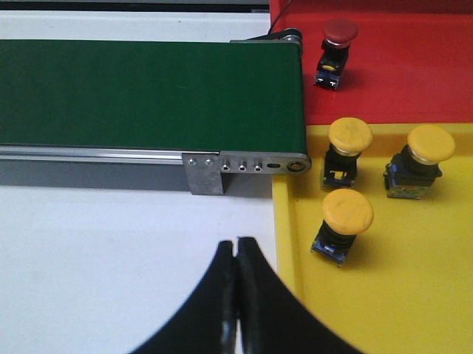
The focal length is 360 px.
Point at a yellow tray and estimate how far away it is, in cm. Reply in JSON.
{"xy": [400, 295], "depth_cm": 31.0}
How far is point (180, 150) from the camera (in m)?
0.321
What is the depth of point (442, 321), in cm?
29.7
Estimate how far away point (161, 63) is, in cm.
38.3
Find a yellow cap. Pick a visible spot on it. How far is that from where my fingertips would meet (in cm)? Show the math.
Where the fingertips would meet: at (243, 268), depth ≈ 11.7 cm
Yellow cap: at (347, 212), depth ≈ 27.2 cm
Forward = object depth − fingertip depth = 27.2 − 11.7 = 15.5 cm
Right of the fingertips ≈ 8.2 cm
Down from the fingertips ≈ 0.1 cm
Total distance = √(forward² + right² + down²) = √(15.5² + 8.2² + 0.1²) = 17.5 cm
